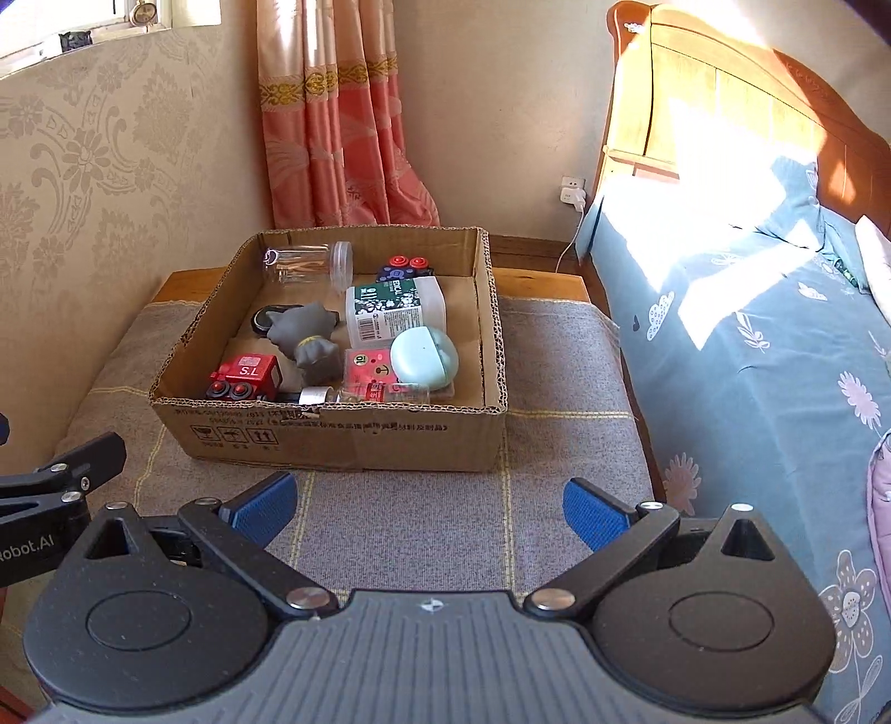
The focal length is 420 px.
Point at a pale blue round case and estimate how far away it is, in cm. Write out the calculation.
Pixel: (424, 356)
Endpoints: (391, 364), (457, 354)
Apparent size = √((457 − 391)² + (364 − 354)²) = 67 px
Physical size ≈ 5.0 cm
Distance = focal length × physical size ÷ apparent size = 420 × 5.0 ÷ 67 = 31.3 cm
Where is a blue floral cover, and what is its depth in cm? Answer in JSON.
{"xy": [768, 346], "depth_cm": 57.0}
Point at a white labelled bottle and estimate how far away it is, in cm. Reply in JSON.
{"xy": [395, 311], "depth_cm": 33.1}
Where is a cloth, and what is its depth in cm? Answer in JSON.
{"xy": [422, 528], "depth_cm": 27.4}
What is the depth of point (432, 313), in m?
0.333
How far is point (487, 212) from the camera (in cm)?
140.4
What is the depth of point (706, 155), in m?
0.924
